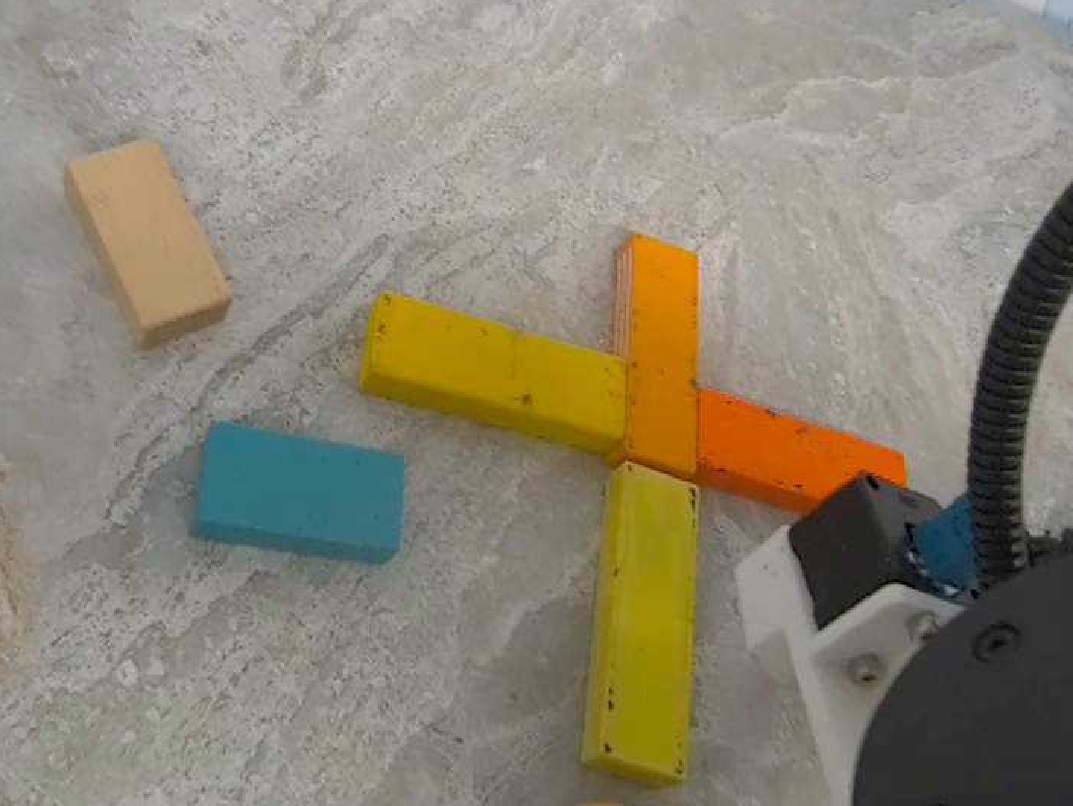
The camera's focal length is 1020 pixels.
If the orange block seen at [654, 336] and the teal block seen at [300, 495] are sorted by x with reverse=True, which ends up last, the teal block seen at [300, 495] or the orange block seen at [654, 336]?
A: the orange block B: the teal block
B
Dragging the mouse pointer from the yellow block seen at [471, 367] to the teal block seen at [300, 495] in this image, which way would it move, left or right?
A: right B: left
B
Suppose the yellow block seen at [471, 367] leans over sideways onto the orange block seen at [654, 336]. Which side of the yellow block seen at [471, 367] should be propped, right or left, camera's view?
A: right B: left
A
